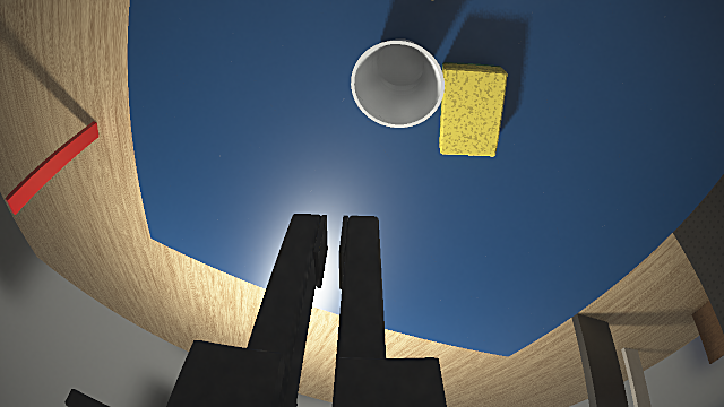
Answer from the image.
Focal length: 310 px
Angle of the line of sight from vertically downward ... 41 degrees
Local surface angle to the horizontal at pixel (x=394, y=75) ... 0 degrees
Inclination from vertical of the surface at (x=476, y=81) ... 90 degrees
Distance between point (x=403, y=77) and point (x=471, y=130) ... 3.8 inches
